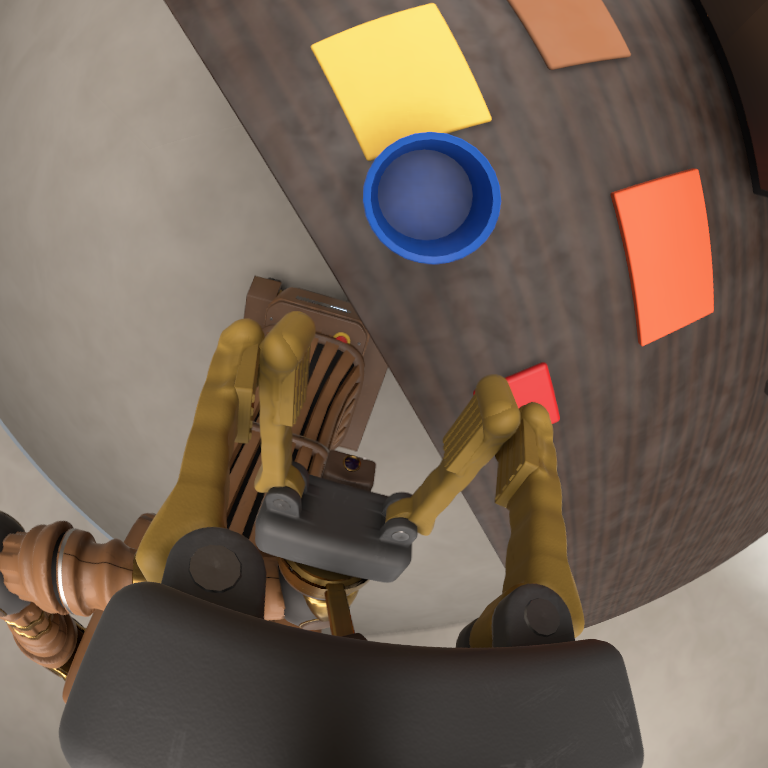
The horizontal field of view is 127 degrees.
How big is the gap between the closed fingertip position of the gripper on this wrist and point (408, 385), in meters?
0.161

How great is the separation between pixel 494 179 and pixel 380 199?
8.7 cm

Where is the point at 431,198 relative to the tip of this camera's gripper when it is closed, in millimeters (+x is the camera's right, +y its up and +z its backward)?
(29, 127, -74)

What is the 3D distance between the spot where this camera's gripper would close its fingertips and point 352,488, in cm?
8.9

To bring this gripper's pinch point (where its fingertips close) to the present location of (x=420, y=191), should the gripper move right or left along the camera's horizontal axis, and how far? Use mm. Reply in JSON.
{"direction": "right", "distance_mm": 22}

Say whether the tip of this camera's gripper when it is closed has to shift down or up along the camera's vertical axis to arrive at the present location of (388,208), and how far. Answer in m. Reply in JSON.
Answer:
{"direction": "up", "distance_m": 0.122}

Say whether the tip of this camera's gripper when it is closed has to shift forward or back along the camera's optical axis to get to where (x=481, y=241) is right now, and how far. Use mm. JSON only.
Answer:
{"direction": "forward", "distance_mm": 34}

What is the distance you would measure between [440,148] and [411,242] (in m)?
0.064

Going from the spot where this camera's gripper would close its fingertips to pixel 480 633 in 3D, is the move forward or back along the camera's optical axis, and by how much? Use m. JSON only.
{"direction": "back", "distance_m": 0.075}

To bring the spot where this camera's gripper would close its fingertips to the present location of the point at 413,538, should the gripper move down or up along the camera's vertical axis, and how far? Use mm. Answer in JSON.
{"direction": "down", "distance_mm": 79}

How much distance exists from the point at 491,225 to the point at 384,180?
0.283ft

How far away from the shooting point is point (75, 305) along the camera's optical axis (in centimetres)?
107.7

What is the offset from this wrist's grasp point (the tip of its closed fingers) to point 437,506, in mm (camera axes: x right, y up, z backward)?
(23, -56, -23)

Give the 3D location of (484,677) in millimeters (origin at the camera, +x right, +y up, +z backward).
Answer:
(14, -40, -34)

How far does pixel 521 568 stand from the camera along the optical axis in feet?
0.250

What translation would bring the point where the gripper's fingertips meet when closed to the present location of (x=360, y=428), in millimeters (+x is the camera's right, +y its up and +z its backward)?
(-82, -148, -1033)

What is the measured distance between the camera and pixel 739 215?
174mm

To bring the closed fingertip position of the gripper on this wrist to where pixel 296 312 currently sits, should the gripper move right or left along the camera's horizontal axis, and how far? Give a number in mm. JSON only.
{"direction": "left", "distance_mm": 37}

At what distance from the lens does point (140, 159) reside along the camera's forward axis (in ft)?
2.577

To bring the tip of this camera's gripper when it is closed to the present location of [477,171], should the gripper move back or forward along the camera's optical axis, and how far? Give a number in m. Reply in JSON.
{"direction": "forward", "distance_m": 0.031}
